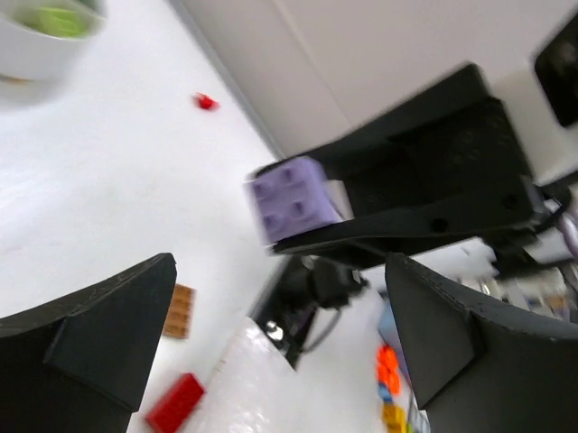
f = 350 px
Q1. Does the lilac brick at column 290, row 194 have a width larger than 1.5 cm?
A1. yes

Q2. Camera-to-lilac brick at column 290, row 194 range? Round it. Reply in plain English.
A2. Around 16 cm.

